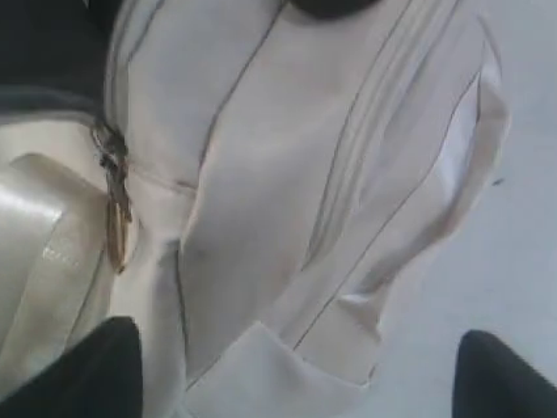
Question: whats closer to the camera the point at <539, 397> or the point at <195, 174>
Answer in a sentence.
Answer: Out of the point at <539, 397> and the point at <195, 174>, closest to the camera is the point at <539, 397>.

Question: How far is the point at <253, 157> from me, looking through this camera? (Unit: inches) Answer in a sentence.
Answer: The depth at the point at <253, 157> is 7.4 inches.

Question: Is the point at <382, 144> less than 20 inches away from where the picture was taken?
Answer: Yes

Question: The point at <163, 92> — depth? (Unit: inches) Answer in a sentence.
Answer: In this image, the depth of the point at <163, 92> is roughly 7.5 inches.

Question: What's the depth to the point at <146, 328>? (Unit: inches) Answer in a sentence.
Answer: The range from the camera to the point at <146, 328> is 8.1 inches.

Question: The point at <364, 5> — depth? (Unit: inches) Answer in a sentence.
Answer: The range from the camera to the point at <364, 5> is 8.4 inches.

Question: If I drew a straight line from the point at <364, 5> to the point at <382, 144>, how long would it be? (Unit: inches) Answer in a sentence.
Answer: The segment joining the point at <364, 5> and the point at <382, 144> has a length of 1.9 inches.

